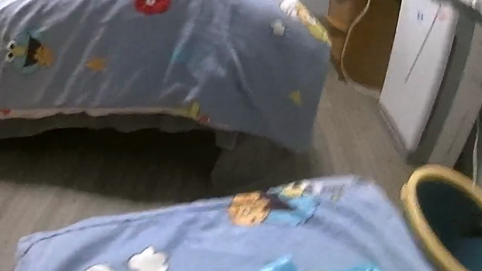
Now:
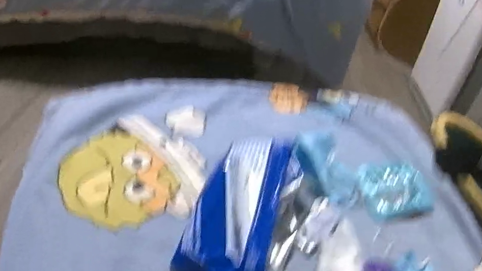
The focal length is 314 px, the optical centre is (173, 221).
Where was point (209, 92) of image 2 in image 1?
[169, 223]
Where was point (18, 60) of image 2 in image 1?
out of view
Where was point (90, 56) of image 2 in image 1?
[58, 145]
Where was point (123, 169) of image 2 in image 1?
out of view
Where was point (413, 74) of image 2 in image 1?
[381, 100]
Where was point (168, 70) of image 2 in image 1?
[136, 154]
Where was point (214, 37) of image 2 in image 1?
[174, 122]
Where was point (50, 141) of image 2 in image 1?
out of view
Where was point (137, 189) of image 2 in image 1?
out of view
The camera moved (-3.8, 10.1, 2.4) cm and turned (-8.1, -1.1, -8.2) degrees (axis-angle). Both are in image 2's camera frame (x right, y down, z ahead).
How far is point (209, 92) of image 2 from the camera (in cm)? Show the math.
Same point in image 1: (169, 223)
Lens distortion: too large to triangulate
Depth ≈ 35.8 cm
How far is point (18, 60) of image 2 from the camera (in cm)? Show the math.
Same point in image 1: out of view, so can't triangulate
Depth ≈ 85.9 cm
